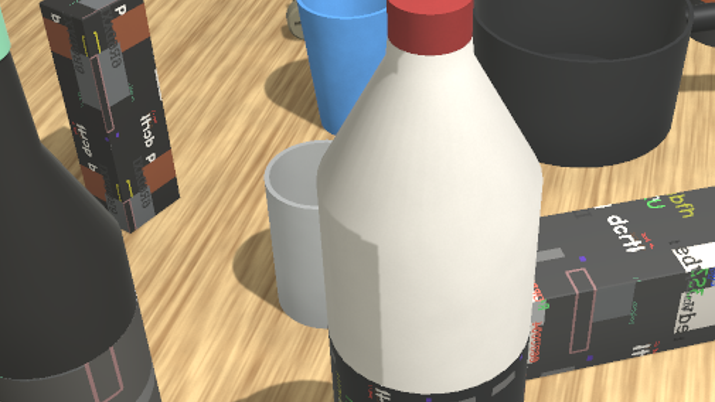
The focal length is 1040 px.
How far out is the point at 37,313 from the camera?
42.2cm

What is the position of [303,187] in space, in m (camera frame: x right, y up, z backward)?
(-0.034, 0.009, -0.672)

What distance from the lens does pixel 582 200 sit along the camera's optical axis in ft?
2.47

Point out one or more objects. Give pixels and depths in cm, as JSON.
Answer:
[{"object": "pot", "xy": [618, 26], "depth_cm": 87.1}, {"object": "bottle", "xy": [429, 252], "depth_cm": 37.2}, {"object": "cup", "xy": [343, 38], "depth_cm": 75.5}]

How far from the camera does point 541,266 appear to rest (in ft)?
1.98

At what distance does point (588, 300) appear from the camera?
591 millimetres

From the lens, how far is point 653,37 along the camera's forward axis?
846 mm

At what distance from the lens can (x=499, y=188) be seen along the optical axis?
0.37 meters

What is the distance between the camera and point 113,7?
2.144 feet

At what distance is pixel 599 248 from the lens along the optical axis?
0.61 metres
